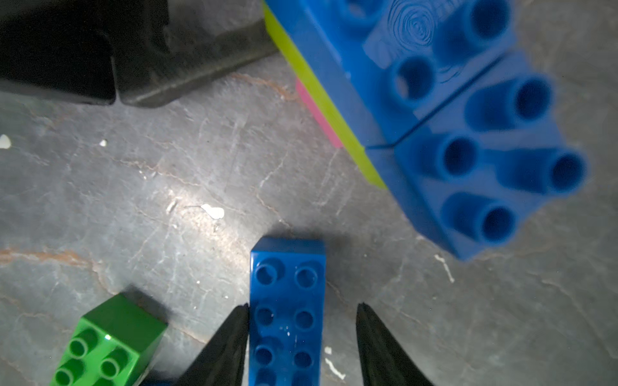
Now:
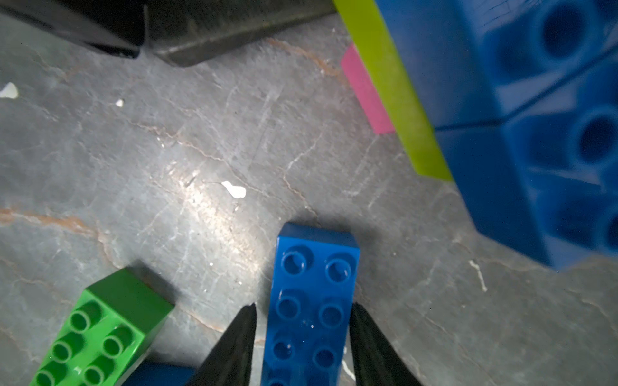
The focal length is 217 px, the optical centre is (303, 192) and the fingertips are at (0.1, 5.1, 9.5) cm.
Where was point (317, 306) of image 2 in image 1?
[290, 312]
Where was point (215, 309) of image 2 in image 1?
[206, 324]
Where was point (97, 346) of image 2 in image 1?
[95, 369]
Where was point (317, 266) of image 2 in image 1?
[287, 275]
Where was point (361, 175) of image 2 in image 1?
[327, 186]
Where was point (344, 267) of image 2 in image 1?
[312, 274]
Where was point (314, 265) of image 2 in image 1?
[285, 275]
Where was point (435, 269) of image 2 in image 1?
[404, 266]
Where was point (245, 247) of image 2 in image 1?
[228, 263]
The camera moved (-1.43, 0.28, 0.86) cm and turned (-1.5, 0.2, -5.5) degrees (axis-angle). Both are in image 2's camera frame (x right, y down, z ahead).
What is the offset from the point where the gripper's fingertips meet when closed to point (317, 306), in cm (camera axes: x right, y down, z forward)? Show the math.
In image 1: (290, 312)
Lens distortion: small
With the camera's turn undone = (290, 312) rotated by (1.5, -0.2, 5.5) degrees = (278, 303)
Parallax in x = 278 - 317 = -39 px
Pixels from centre = 278 - 303 = -25 px
Depth = (focal length * move right - pixels from centre * move ahead) / parallax = (217 * (-1.43) - (-25) * 0.86) / (-39) = (-310.31 - (-21.5)) / (-39) = -288.81 / (-39) = 7.4 cm
Right of the camera ≈ 0.5 cm
Down from the camera ≈ 3.6 cm
Offset = (right, down, depth) - fingertips = (0.5, 3.6, 7.4) - (0.1, 5.1, 9.5) = (0.4, -1.5, -2.1) cm
Would closing now pinch that exact spot? no
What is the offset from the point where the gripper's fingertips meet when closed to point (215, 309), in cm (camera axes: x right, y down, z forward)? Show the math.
In image 1: (206, 324)
Lens distortion: small
With the camera's turn undone = (206, 324) rotated by (1.5, -0.2, 5.5) degrees = (195, 307)
Parallax in x = 195 - 215 = -20 px
Pixels from centre = 195 - 303 = -108 px
Depth = (focal length * move right - pixels from centre * move ahead) / parallax = (217 * (-1.43) - (-108) * 0.86) / (-20) = (-310.31 - (-92.88)) / (-20) = -217.43 / (-20) = 10.9 cm
Right of the camera ≈ -4.4 cm
Down from the camera ≈ 5.5 cm
Offset = (right, down, depth) - fingertips = (-4.4, 5.5, 10.9) - (0.1, 5.1, 9.5) = (-4.5, 0.4, 1.4) cm
Would closing now pinch that exact spot? maybe
